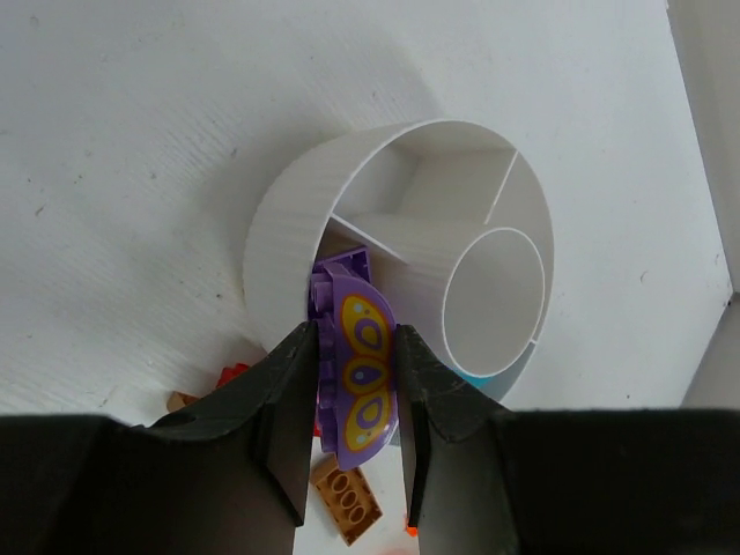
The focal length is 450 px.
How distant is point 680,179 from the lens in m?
0.524

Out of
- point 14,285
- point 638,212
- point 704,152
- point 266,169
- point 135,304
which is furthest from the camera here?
point 704,152

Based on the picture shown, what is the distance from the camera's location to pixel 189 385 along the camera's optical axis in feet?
0.767

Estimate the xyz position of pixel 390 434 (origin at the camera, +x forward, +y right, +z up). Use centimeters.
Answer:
(14.6, 0.6, -4.8)

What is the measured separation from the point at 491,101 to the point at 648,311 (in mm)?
362

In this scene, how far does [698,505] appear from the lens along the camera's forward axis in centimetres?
2.9

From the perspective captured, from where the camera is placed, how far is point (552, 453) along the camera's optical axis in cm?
3.2

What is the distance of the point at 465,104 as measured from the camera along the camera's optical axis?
1.018 feet

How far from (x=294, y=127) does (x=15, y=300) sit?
0.151 m

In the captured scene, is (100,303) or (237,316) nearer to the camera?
(100,303)

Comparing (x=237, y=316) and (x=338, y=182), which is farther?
(x=237, y=316)

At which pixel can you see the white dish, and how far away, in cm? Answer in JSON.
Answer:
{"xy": [290, 231], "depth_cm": 17.4}

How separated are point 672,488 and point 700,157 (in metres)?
0.662

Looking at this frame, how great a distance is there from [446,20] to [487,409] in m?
0.286

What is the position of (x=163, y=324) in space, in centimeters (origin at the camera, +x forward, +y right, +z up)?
(22.1, -10.3, -2.0)

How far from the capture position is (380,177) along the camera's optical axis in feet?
0.862

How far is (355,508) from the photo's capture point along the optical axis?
0.305 m

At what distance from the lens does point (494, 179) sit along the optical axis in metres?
0.205
